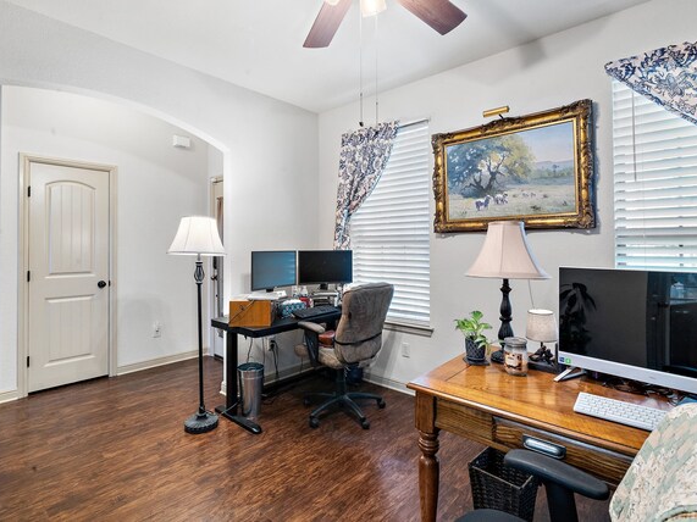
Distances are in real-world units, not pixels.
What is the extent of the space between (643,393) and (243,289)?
294 centimetres

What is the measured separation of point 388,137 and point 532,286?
178 cm

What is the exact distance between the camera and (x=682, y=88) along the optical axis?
1989 mm

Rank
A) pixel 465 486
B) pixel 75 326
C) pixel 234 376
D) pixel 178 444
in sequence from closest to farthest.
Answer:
pixel 465 486 → pixel 178 444 → pixel 234 376 → pixel 75 326

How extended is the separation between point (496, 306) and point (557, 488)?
1835mm

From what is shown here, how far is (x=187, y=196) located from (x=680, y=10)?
4.45 m

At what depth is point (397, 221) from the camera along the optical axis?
344 cm

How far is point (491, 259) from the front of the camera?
5.96 feet

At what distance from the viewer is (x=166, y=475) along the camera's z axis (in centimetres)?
217

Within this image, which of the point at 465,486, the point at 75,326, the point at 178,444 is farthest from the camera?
the point at 75,326

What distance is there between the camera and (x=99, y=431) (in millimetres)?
2684

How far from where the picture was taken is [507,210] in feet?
8.83

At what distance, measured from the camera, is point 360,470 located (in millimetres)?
2203

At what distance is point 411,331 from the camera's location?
3.28 metres

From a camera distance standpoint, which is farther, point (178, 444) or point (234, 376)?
point (234, 376)

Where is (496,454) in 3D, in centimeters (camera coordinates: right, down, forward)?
(74, 96, 183)

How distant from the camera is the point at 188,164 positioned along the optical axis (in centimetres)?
435

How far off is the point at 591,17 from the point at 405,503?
122 inches

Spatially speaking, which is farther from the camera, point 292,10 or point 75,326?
point 75,326

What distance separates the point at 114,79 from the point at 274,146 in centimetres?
139

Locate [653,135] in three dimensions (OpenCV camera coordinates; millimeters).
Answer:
(1802, -739, 2154)

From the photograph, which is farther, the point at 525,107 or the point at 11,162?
the point at 11,162

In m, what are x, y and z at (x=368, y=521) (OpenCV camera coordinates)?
(0.10, 1.27, 1.80)
